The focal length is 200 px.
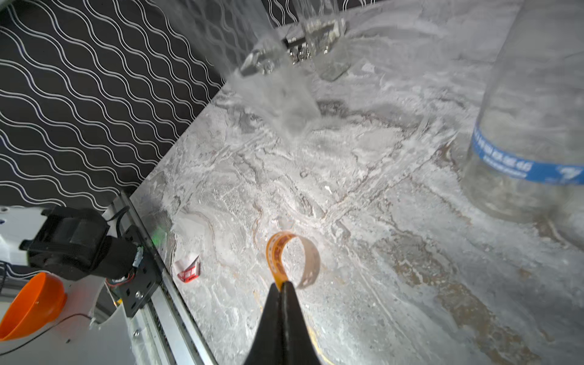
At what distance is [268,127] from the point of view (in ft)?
1.432

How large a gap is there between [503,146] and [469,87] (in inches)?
7.41

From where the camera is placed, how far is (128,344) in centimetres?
30.7

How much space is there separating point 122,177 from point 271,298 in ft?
2.301

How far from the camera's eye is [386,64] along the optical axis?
36.9cm

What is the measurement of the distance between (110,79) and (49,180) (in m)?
0.275

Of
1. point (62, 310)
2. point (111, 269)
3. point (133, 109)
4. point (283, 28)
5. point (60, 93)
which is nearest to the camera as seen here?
point (111, 269)

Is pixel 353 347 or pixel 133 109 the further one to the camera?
pixel 133 109

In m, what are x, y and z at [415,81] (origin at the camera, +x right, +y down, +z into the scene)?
(0.207, -0.140, 0.317)

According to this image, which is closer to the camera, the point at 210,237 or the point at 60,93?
the point at 210,237

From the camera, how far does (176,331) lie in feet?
0.932

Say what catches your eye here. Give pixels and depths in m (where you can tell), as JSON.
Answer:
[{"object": "standing bottle", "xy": [530, 126]}, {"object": "blue band", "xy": [521, 164]}, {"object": "curled orange label", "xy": [292, 255], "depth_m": 0.265}]

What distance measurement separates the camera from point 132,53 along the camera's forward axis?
547 millimetres

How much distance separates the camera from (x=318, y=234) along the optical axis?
0.264 m

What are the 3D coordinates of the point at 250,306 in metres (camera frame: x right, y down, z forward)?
(-0.041, 0.149, 0.256)

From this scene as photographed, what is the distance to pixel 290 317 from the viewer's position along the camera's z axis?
0.234 ft

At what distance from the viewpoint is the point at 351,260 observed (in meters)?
0.230

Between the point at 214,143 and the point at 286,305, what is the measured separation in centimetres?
47.8
